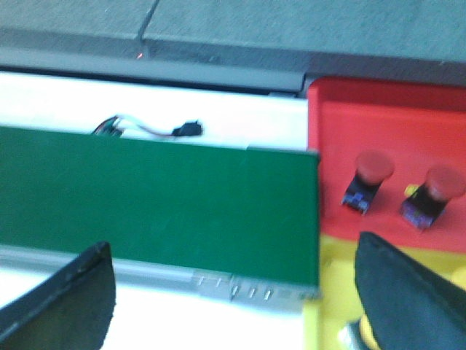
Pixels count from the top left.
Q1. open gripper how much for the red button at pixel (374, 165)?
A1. roughly 3.6 cm

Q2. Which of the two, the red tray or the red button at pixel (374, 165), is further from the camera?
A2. the red tray

